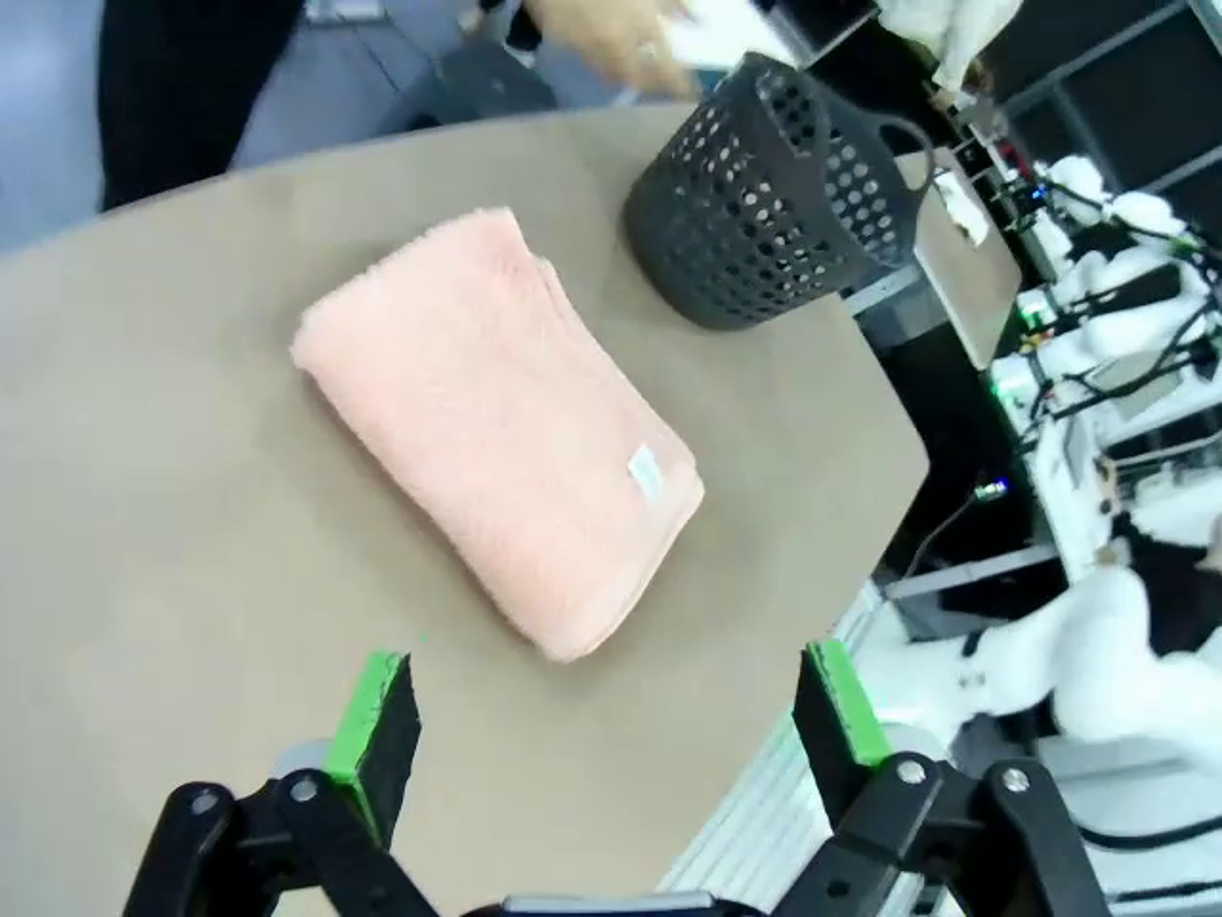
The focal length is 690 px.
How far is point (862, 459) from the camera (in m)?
0.785
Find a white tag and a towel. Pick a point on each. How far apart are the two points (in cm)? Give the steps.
White tag: pixel (642, 467), depth ≈ 46.0 cm
Towel: pixel (455, 358), depth ≈ 39.4 cm
Difference in the image plane ≈ 12.9 cm
Depth difference = 46.0 - 39.4 = 6.6 cm
Straight-line distance = sqrt(difference in the image plane^2 + depth difference^2) = sqrt(12.9^2 + 6.6^2) = 14.5 cm
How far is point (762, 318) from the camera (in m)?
0.642
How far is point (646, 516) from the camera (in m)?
0.452
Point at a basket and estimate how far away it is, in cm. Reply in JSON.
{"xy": [778, 201], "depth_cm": 50.6}
